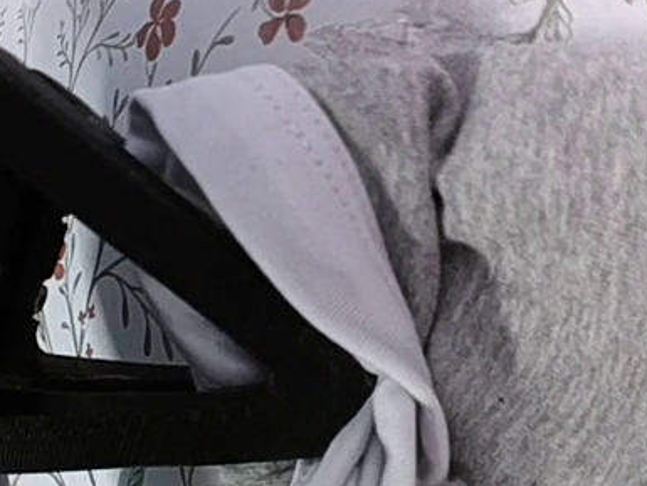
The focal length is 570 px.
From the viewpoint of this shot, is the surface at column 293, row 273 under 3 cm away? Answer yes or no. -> no
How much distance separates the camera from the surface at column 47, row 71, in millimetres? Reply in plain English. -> From the viewpoint of this photo, the surface at column 47, row 71 is 180 mm away.
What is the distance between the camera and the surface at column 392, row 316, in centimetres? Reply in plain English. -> From the lens, the surface at column 392, row 316 is about 7.8 cm away.
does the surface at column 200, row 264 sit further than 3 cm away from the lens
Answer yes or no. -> yes
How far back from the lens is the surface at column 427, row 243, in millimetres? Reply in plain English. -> The camera is separated from the surface at column 427, row 243 by 87 mm.
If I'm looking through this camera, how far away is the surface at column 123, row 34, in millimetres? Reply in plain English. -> From the viewpoint of this photo, the surface at column 123, row 34 is 151 mm away.
